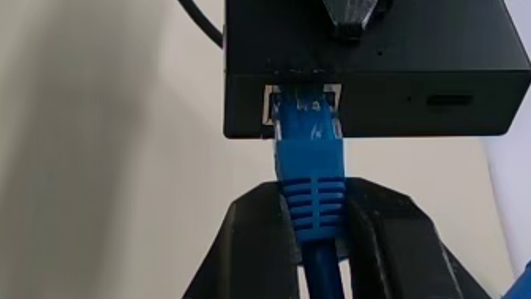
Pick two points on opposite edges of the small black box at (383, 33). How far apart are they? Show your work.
True size ≈ 5.6 cm
Edges: (225, 33), (517, 33)
Apparent size = 517 − 225 = 292 px
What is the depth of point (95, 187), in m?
0.232
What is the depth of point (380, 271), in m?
0.072
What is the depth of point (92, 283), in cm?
21.0
